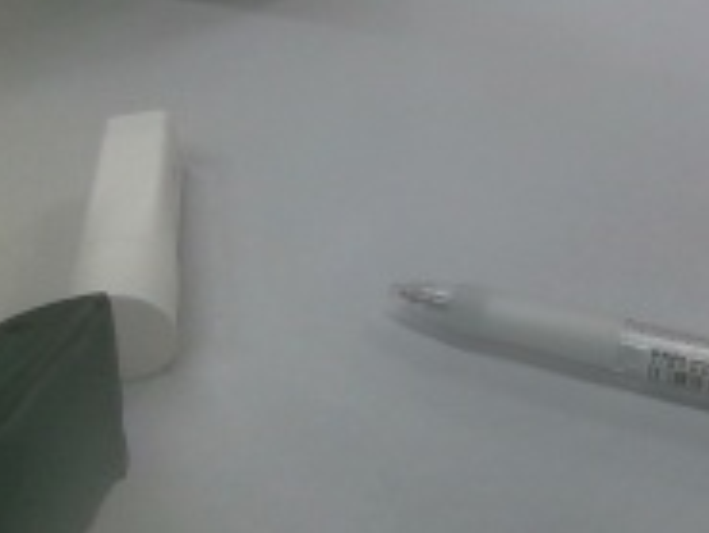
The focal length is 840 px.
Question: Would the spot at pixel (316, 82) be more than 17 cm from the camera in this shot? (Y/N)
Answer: Y.

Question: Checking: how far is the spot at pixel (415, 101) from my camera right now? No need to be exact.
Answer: About 27 cm.

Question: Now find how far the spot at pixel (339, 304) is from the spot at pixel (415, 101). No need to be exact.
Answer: About 10 cm.

